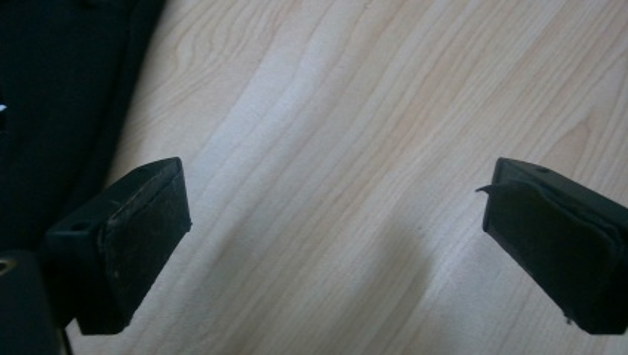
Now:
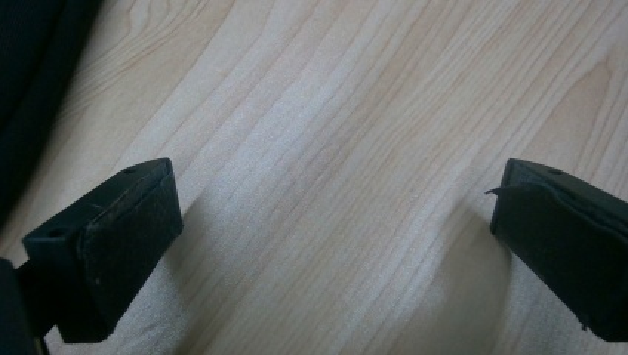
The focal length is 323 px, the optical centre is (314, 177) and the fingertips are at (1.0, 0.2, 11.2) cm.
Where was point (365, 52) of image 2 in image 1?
[384, 101]
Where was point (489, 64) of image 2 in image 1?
[489, 118]
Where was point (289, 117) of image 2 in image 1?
[316, 162]
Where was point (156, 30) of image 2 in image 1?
[200, 68]
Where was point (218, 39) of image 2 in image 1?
[256, 80]
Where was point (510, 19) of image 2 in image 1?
[509, 77]
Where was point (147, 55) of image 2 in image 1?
[193, 92]
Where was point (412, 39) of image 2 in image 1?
[425, 90]
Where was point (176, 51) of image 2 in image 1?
[219, 89]
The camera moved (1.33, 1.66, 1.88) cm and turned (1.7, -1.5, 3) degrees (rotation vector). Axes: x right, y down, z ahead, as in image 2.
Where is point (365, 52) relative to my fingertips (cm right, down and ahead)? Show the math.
Same point in image 1: (384, 101)
Lens distortion: small
With the camera's turn undone = (384, 101) rotated by (-1.7, 1.5, -3) degrees = (389, 107)
Shift in y = 107 − 52 = 55 px
Pixels from centre = 107 − 177 = -70 px
Depth = (focal length × move down − pixels from centre × move ahead) ÷ shift = (323 × 1.66 − (-70) × 1.88) ÷ 55 = (536.18 − (-131.6)) ÷ 55 = 667.78 ÷ 55 = 12.1 cm
Right of the camera = (x − centre x) × depth ÷ focal length = (365 − 314) × 12.1 ÷ 323 = 1.9 cm
Down from the camera = (y − centre y) × depth ÷ focal length = (52 − 177) × 12.1 ÷ 323 = -4.7 cm
Offset = (right, down, depth) − fingertips = (1.9, -4.7, 12.1) − (1.0, 0.2, 11.2) = (0.9, -4.9, 0.9) cm
Between the fingers? no
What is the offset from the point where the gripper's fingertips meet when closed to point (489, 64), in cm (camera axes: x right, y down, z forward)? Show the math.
Same point in image 1: (489, 118)
Lens distortion: small
With the camera's turn undone = (489, 118) rotated by (-1.7, 1.5, -3) degrees = (496, 118)
Shift in y = 118 − 64 = 54 px
Pixels from centre = 118 − 177 = -59 px
Depth = (focal length × move down − pixels from centre × move ahead) ÷ shift = (323 × 1.66 − (-59) × 1.88) ÷ 54 = (536.18 − (-110.92)) ÷ 54 = 647.1 ÷ 54 = 12.0 cm
Right of the camera = (x − centre x) × depth ÷ focal length = (489 − 314) × 12.0 ÷ 323 = 6.5 cm
Down from the camera = (y − centre y) × depth ÷ focal length = (64 − 177) × 12.0 ÷ 323 = -4.2 cm
Offset = (right, down, depth) − fingertips = (6.5, -4.2, 12.0) − (1.0, 0.2, 11.2) = (5.5, -4.4, 0.8) cm
Between the fingers? no
